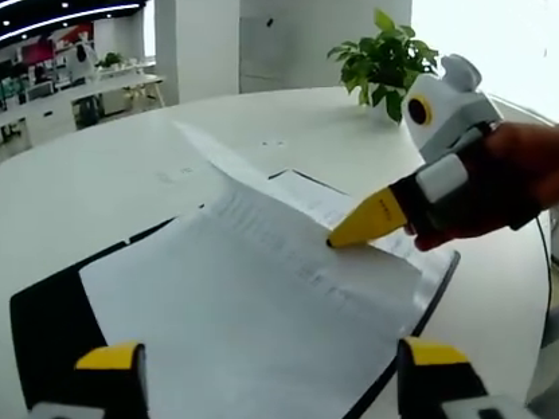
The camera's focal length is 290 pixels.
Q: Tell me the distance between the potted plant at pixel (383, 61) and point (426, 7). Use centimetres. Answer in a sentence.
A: From the potted plant at pixel (383, 61) to point (426, 7) it is 186.3cm.
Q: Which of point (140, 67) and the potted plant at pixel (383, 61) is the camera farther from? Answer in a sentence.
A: Ranking point (140, 67) and the potted plant at pixel (383, 61) by depth, the farther comes out as point (140, 67).
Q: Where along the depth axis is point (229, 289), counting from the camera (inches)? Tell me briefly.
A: The range from the camera to point (229, 289) is 10.5in.
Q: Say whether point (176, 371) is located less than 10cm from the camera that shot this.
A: no
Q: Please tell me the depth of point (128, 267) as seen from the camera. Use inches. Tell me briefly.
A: In this image, the depth of point (128, 267) is roughly 11.1in.
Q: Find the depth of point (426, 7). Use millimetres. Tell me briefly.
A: Measured from the camera, point (426, 7) is 1716mm away.
